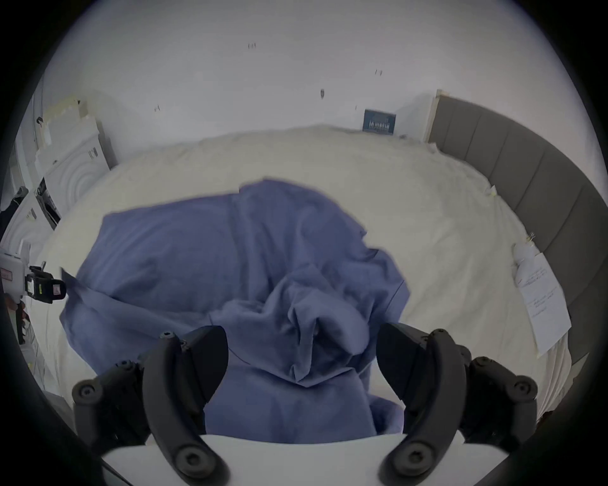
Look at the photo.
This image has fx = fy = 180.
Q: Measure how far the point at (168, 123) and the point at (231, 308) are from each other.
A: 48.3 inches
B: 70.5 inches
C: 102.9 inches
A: A
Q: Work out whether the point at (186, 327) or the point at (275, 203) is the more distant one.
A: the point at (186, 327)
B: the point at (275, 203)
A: B
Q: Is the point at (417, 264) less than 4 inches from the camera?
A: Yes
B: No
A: B
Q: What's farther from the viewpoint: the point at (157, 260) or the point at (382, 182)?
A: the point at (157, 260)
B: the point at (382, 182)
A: B
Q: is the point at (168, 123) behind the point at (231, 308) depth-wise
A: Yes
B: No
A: A
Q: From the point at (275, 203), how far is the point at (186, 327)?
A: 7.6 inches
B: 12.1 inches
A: A
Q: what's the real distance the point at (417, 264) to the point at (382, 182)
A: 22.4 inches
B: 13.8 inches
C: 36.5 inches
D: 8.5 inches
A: D
